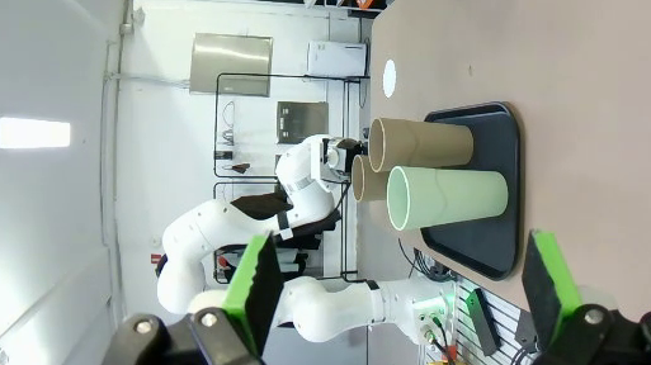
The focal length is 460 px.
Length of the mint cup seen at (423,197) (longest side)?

17.2 cm

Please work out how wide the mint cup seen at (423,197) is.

7.1 cm

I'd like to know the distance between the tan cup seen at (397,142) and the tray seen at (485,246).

21.6 cm

